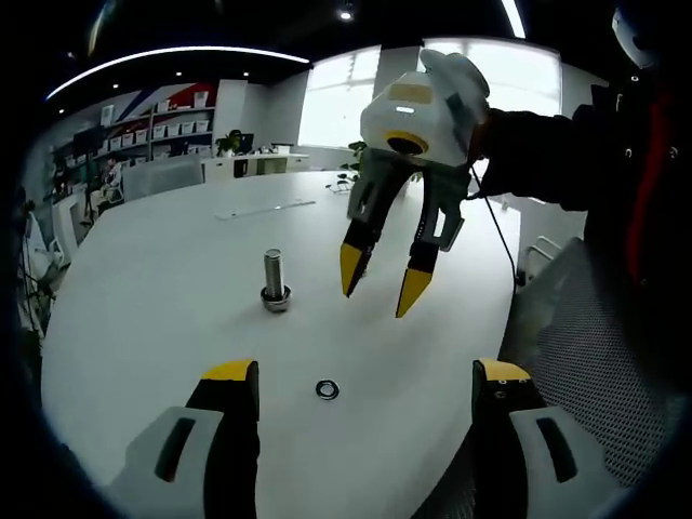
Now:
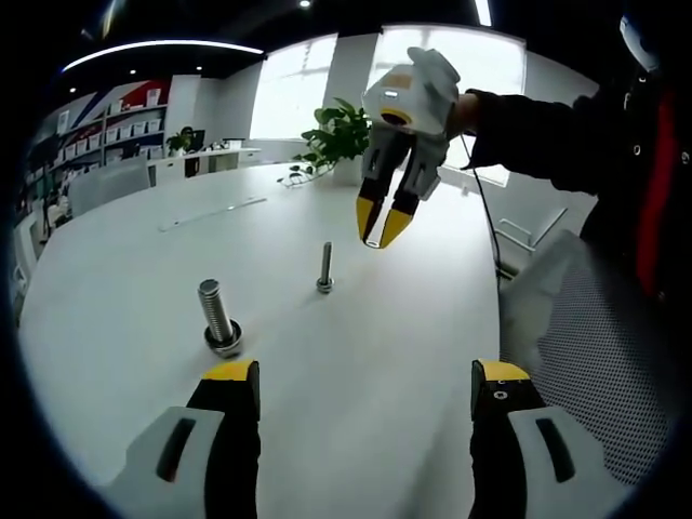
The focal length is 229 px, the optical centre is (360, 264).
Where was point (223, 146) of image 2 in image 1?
[271, 150]
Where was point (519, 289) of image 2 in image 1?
[532, 293]
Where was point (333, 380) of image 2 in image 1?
[355, 339]
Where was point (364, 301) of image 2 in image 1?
[391, 288]
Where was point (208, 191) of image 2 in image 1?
[256, 191]
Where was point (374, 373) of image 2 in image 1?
[389, 340]
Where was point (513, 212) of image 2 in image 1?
[551, 229]
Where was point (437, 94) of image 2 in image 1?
moved
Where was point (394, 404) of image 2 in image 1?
[401, 365]
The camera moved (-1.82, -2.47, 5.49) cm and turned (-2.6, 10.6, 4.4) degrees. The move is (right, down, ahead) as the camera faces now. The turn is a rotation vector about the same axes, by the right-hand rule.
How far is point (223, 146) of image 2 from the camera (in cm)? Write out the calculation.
Same point in image 1: (271, 150)
Lens distortion: too large to triangulate
Estimated depth ≈ 285.7 cm
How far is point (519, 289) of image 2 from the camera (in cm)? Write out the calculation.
Same point in image 1: (532, 293)
Lens distortion: too large to triangulate
Estimated depth ≈ 28.3 cm
